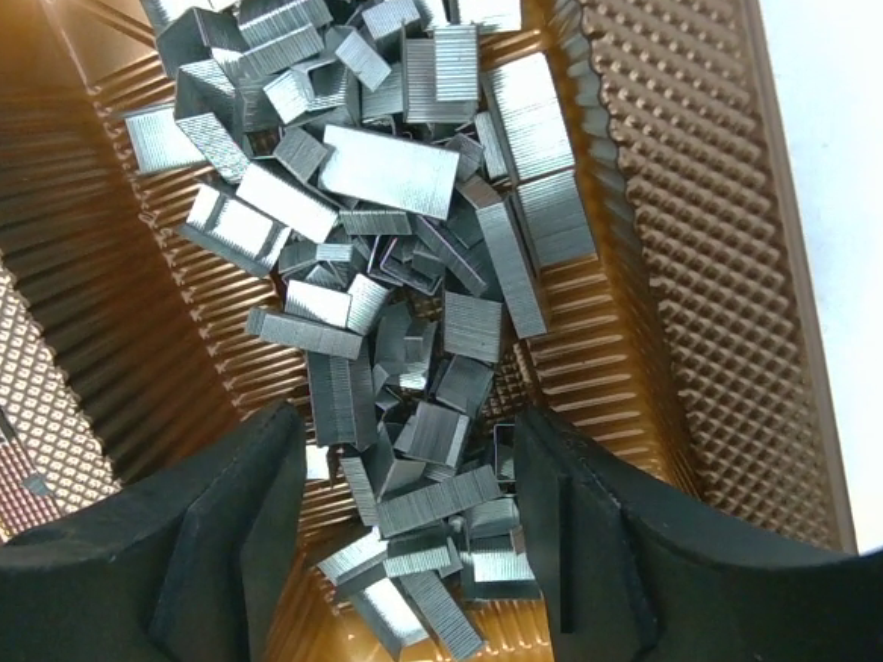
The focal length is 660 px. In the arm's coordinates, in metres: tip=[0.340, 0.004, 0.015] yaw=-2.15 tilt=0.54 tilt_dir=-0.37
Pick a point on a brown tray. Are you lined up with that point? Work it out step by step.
Brown tray: at (23, 358)
Spot straight below the gripper: (408, 414)
Gap right in the picture ≈ -0.057 m
Gap up in the picture ≈ 0.027 m
Picture right, in the arm's axes = (cos(yaw), sin(yaw)) = (cos(-2.15), sin(-2.15)) = (-0.547, -0.837)
Picture up, in the arm's axes = (-sin(yaw), cos(yaw)) = (0.837, -0.547)
Move = gap right × picture right + gap up × picture up = -0.057 × (-0.547, -0.837) + 0.027 × (0.837, -0.547) = (0.054, 0.033) m
New position = tip + move = (0.340, 0.004) + (0.054, 0.033) = (0.394, 0.037) m
Distance to move = √(0.054² + 0.033²) = 0.063 m
Lined up (within 0.02 m)? 0.063 ≥ 0.02, so no
